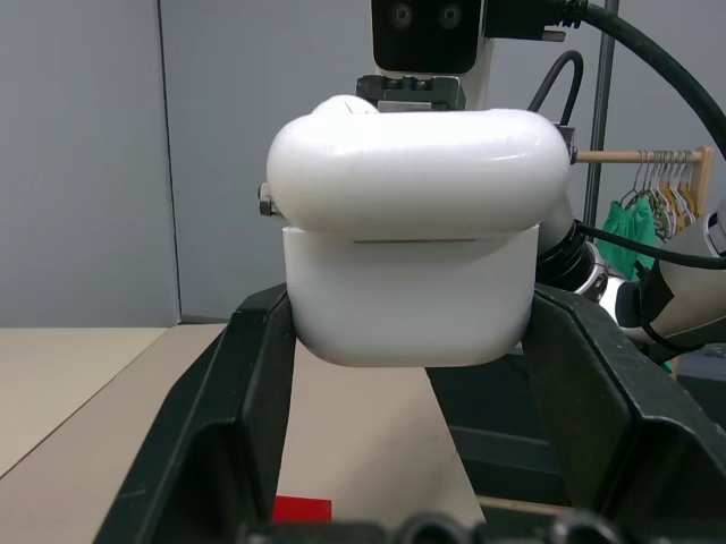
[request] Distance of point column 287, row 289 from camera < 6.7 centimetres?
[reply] No.
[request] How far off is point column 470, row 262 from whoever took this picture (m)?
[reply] Approx. 0.086 metres.
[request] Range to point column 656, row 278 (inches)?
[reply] Approx. 11.4 inches.
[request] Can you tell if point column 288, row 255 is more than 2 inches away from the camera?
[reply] Yes.
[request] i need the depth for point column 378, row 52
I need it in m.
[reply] Approx. 0.168 metres.
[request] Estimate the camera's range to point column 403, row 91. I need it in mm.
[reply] Approx. 164 millimetres.
